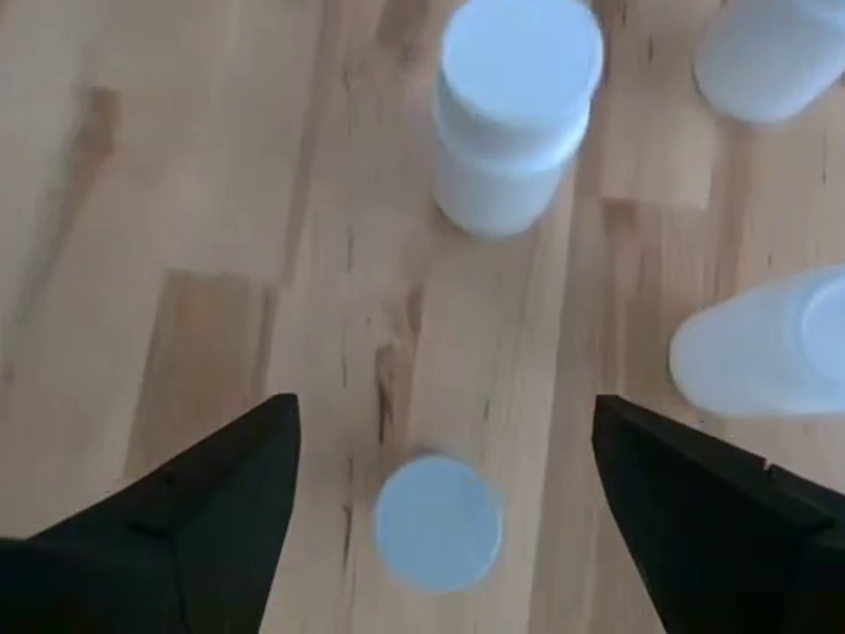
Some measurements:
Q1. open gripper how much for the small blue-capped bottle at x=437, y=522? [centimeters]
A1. Maybe 2.5 cm.

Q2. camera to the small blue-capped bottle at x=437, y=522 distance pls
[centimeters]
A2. The camera is 11.4 cm from the small blue-capped bottle at x=437, y=522.

